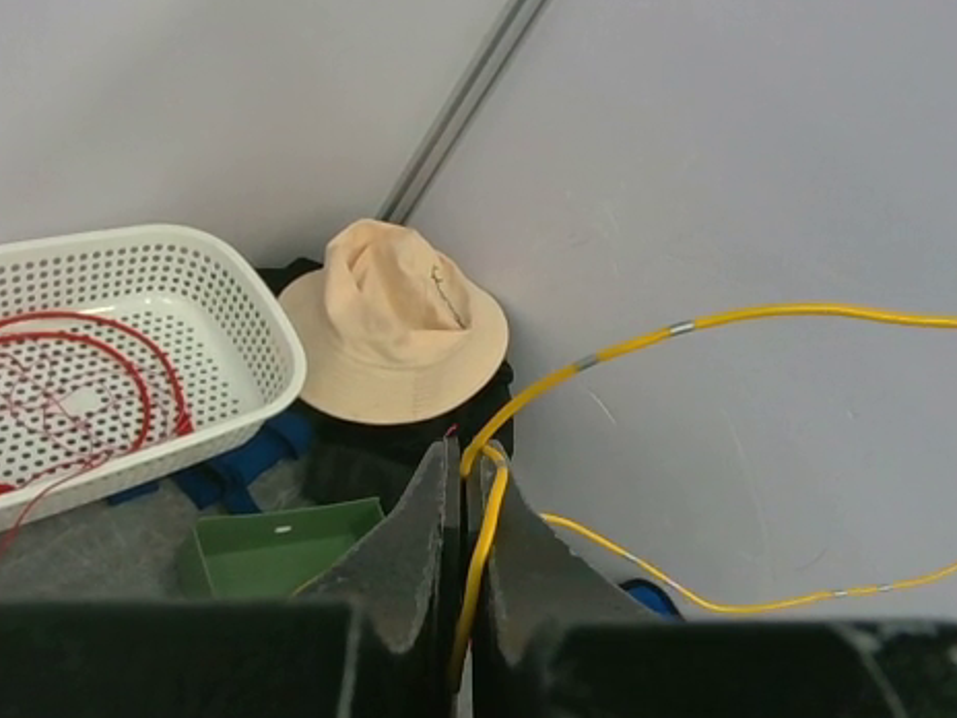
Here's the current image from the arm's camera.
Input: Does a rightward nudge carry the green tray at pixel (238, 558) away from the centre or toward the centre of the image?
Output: toward the centre
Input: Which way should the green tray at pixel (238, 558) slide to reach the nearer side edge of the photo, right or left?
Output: left
